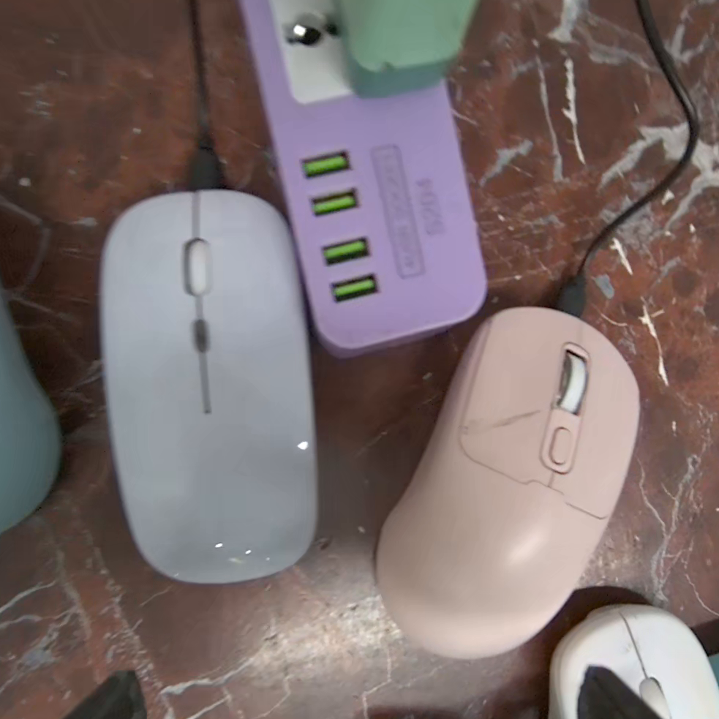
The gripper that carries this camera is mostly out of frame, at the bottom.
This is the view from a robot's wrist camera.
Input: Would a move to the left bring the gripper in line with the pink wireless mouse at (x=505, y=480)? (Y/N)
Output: N.
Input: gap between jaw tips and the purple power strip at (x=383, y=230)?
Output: 10.5 centimeters.
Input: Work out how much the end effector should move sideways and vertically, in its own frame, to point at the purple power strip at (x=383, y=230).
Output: Right by 0.6 centimeters / up by 7.0 centimeters.
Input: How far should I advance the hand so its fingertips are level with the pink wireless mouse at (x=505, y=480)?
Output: 5.3 centimeters.
